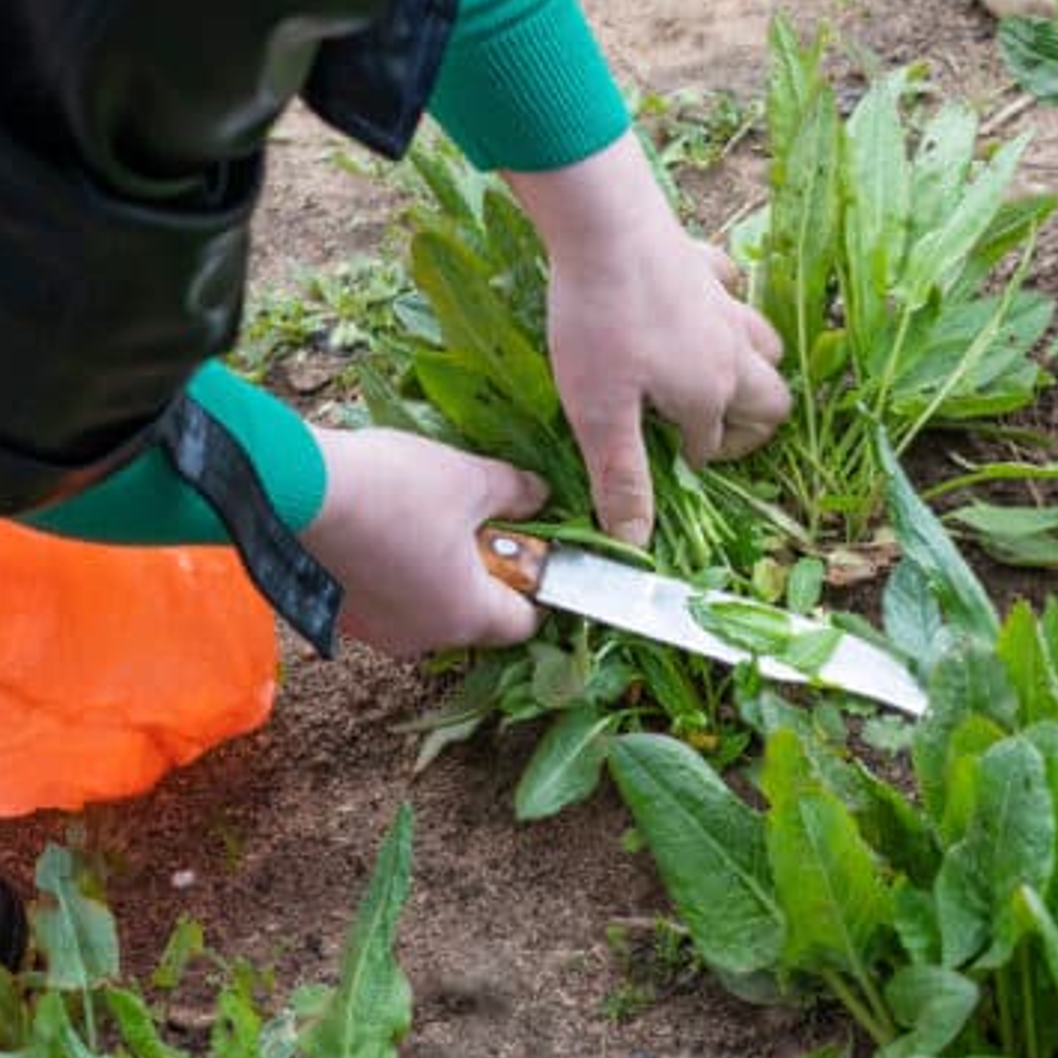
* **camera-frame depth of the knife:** 161 cm.
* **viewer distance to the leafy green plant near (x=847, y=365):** 174 cm.
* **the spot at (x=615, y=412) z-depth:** 160 cm.
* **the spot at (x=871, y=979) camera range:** 142 cm.
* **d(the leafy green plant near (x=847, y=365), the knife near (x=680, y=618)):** 20 cm.
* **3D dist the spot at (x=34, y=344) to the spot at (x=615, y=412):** 43 cm.
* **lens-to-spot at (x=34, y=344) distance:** 121 cm.
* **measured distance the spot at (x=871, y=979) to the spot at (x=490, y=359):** 39 cm.
